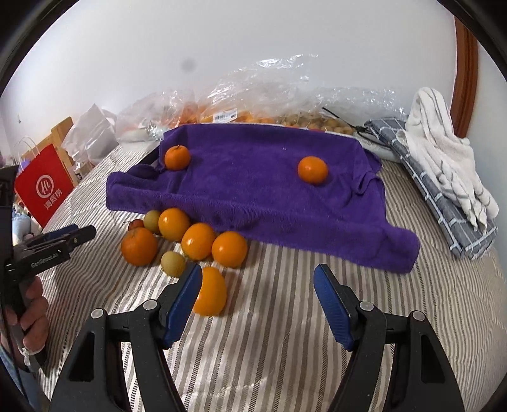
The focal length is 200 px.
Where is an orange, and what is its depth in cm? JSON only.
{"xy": [229, 249], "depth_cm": 16.2}
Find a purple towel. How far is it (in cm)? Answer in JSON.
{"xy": [240, 182], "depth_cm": 25.4}
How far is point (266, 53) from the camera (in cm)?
34.2
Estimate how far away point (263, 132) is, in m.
0.319
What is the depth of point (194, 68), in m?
0.391
